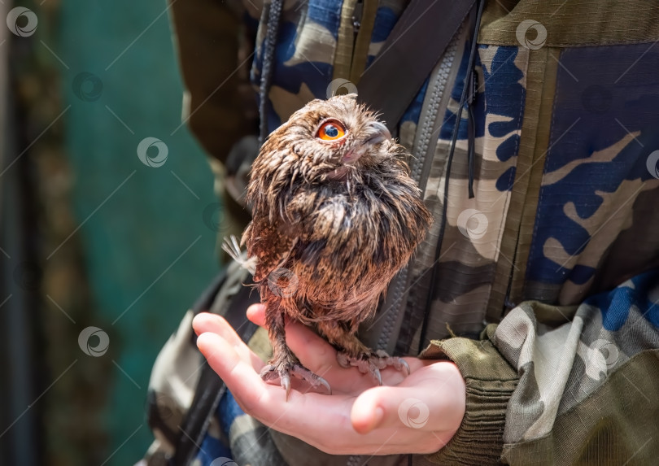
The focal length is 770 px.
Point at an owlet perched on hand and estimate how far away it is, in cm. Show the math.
Pixel: (329, 231)
Opposite edges: (317, 385), (339, 97)
Size in pixels = sqrt((339 - 317)^2 + (385 - 97)^2) = 289 px
Actual size: about 16.0 cm
Distance = focal length * actual size / size in pixels = 770 * 16.0 / 289 = 42.6 cm
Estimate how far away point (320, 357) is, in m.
0.477
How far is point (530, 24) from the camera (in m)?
0.451
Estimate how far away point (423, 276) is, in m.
0.500
